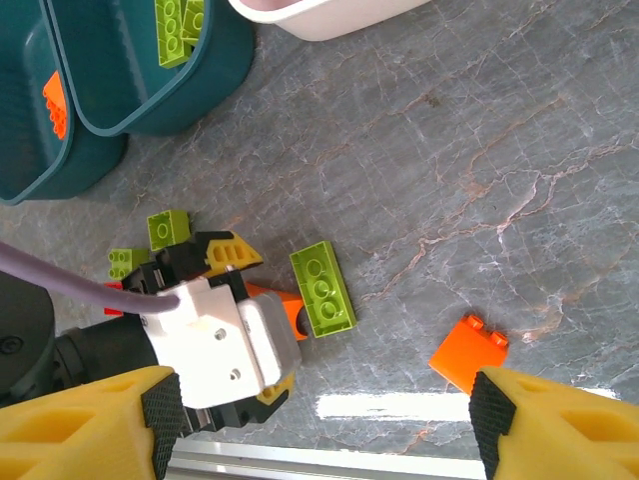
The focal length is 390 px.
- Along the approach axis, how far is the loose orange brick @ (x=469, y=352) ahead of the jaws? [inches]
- 4.0in
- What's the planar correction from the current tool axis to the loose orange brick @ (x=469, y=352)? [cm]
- 8.3cm right, 8.3cm down
